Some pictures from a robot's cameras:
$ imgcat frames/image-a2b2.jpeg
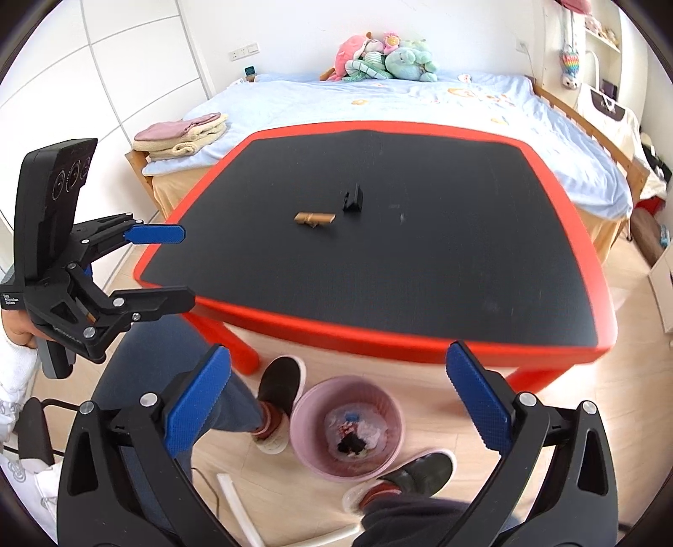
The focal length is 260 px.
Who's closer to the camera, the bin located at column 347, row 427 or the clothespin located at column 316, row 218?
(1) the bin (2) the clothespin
(2)
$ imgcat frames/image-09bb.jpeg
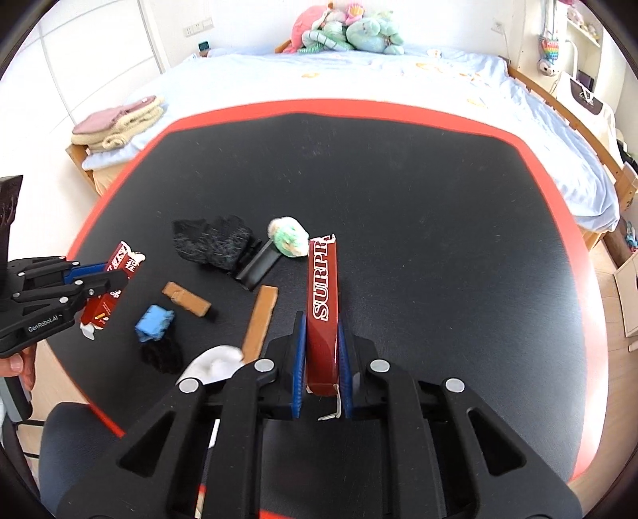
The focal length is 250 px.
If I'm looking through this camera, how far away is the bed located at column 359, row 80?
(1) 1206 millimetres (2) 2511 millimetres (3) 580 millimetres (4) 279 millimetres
(3)
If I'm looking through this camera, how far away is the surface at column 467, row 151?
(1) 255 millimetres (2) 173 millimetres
(1)
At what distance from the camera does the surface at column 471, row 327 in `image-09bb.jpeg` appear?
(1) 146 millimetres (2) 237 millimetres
(1)
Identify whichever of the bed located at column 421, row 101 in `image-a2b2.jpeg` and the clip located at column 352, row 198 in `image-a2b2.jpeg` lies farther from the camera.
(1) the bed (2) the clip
(1)
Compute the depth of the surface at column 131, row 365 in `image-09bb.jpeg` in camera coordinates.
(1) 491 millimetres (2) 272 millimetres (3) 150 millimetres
(3)
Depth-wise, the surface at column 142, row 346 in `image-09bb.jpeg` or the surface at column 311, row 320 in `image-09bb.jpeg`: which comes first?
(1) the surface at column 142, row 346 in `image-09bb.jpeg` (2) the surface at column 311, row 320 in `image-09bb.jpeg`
(2)
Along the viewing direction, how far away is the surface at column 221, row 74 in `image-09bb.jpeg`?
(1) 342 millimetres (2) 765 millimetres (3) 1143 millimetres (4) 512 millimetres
(2)
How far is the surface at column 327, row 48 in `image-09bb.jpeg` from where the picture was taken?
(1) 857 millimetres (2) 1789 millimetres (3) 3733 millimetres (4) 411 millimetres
(1)
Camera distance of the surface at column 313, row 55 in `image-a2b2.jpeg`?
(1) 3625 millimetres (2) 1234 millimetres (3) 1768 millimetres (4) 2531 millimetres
(2)
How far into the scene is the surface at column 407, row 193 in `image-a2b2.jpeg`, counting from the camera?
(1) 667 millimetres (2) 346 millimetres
(2)
